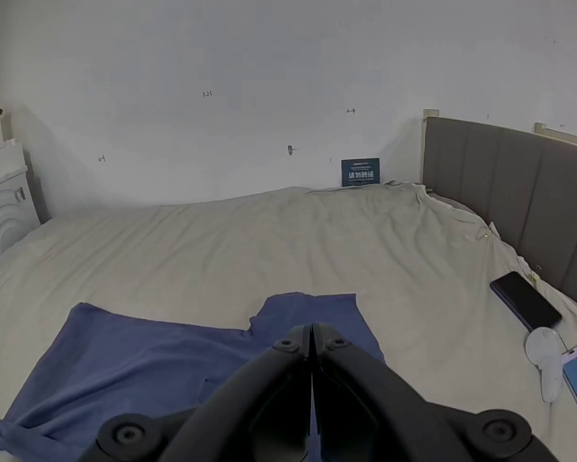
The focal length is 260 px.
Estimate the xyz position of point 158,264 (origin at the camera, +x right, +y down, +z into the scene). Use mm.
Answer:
(-355, 93, 656)

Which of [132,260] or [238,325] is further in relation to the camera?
[132,260]

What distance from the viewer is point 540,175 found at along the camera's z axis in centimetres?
37.2

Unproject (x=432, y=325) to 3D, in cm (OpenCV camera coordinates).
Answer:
(24.1, 16.7, 38.2)

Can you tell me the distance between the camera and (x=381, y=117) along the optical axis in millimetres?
1016

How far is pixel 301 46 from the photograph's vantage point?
0.89 meters

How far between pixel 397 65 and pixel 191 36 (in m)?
0.91

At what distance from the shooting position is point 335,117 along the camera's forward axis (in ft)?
3.36

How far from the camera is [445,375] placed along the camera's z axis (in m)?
0.30

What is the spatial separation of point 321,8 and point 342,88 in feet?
1.23

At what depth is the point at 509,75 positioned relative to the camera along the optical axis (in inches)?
33.33

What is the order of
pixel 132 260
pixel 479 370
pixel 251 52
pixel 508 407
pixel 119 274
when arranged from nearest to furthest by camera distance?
1. pixel 508 407
2. pixel 479 370
3. pixel 119 274
4. pixel 132 260
5. pixel 251 52

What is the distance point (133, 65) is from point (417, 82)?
4.295 ft

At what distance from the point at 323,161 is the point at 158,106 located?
799 millimetres

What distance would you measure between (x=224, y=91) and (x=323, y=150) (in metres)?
0.50

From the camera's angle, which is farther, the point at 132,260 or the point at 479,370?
the point at 132,260

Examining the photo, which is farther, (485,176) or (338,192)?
(338,192)

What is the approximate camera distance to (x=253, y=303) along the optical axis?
1.642 feet

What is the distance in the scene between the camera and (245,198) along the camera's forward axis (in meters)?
1.10

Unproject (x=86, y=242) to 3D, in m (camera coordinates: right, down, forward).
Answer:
(-0.770, 0.058, 0.809)

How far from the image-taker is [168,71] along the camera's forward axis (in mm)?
936

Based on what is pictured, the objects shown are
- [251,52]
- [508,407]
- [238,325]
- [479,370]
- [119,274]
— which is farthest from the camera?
[251,52]

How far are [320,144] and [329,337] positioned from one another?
107.7 cm
